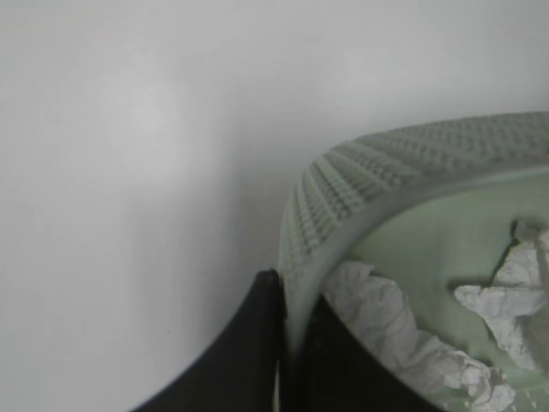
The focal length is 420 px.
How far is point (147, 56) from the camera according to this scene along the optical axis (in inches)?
8.56

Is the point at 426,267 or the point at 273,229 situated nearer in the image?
the point at 426,267

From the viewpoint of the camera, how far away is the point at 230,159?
0.230m

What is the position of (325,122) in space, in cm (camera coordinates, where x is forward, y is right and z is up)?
(23.1, 2.7, 3.9)

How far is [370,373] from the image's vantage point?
7.1 cm

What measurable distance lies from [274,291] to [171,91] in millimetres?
151

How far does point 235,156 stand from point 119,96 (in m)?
0.067

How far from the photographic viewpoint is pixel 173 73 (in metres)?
0.220

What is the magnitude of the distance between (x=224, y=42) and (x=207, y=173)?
0.069m

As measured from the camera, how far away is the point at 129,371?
244 millimetres

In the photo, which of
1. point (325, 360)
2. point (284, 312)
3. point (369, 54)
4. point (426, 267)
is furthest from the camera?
point (369, 54)

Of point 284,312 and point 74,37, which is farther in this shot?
point 74,37

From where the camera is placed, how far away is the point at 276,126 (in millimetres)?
229

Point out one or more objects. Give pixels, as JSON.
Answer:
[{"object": "basket wall", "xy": [386, 172]}]

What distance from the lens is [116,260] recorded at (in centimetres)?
23.3

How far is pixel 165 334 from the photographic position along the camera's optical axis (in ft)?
0.795

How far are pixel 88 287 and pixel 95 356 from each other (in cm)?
4.1

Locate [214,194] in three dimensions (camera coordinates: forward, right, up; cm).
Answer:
(23.2, -3.5, 0.0)
